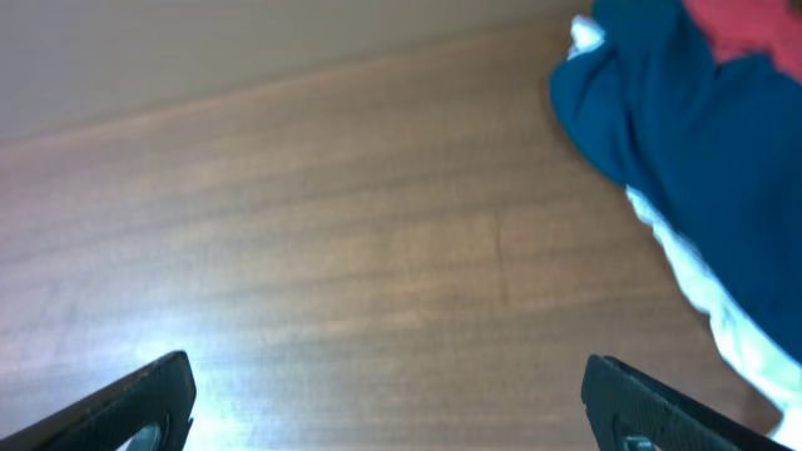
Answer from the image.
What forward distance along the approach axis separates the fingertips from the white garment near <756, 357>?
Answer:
5.4 in along the approach axis.
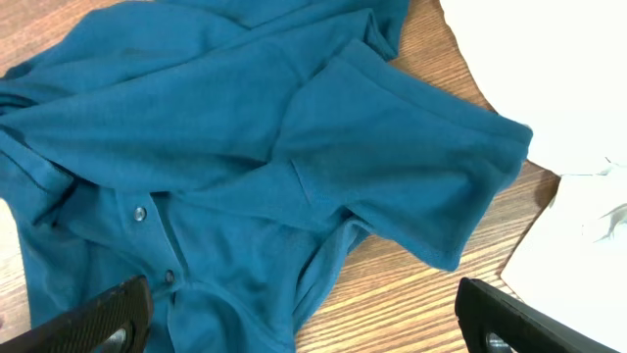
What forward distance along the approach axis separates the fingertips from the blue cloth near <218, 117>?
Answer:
7.7 in along the approach axis.
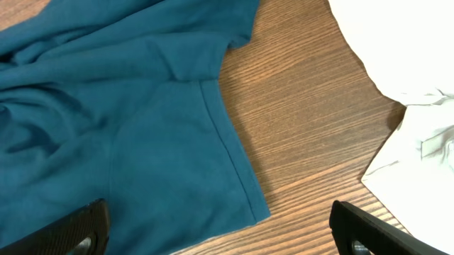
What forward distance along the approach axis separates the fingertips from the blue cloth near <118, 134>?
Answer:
7.1 in along the approach axis.
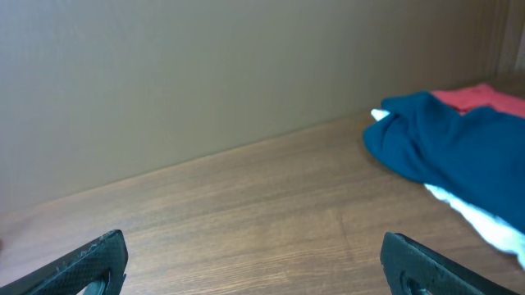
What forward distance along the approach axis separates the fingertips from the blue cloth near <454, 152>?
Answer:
8.8 in along the approach axis.
